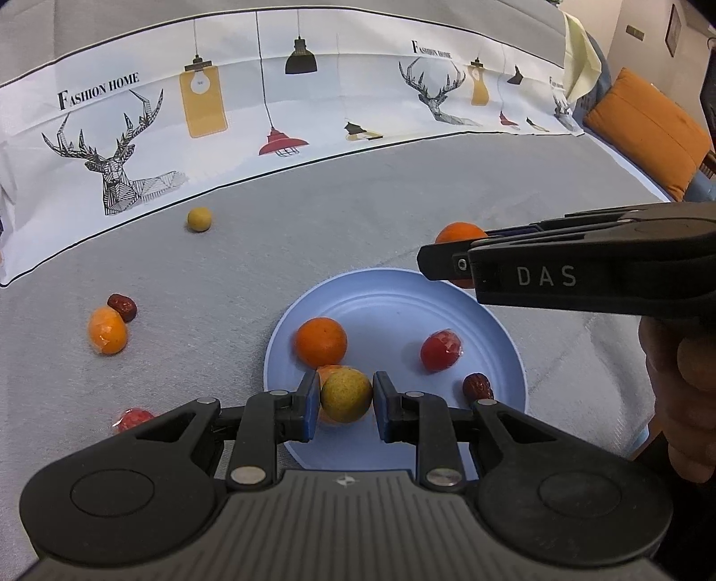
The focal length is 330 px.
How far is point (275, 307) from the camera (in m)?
0.283
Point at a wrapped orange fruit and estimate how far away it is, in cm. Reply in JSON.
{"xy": [106, 330], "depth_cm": 21.4}
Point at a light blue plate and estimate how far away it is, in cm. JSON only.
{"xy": [394, 297], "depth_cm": 29.0}
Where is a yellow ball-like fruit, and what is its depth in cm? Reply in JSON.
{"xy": [199, 219], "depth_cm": 32.0}
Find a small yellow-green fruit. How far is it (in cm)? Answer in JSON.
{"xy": [346, 393], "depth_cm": 13.3}
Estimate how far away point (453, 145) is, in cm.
53.1
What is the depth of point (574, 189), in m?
0.513
